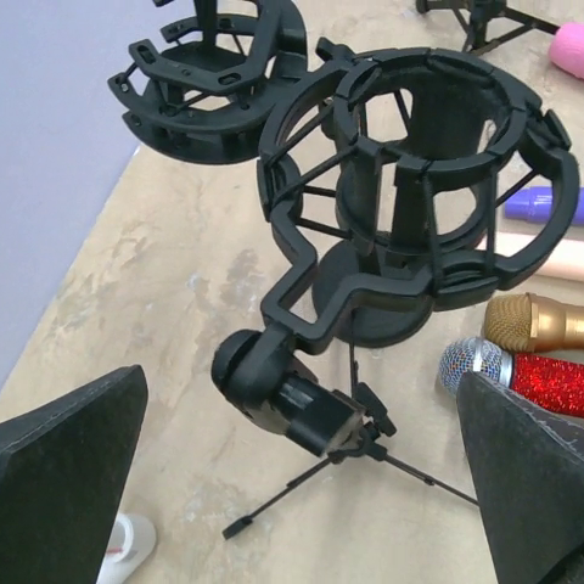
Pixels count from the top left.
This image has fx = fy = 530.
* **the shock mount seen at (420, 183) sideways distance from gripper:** Right by 3 centimeters.
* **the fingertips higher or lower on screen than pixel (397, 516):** Higher.
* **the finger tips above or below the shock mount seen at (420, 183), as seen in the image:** Below.
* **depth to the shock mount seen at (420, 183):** 13 centimeters.
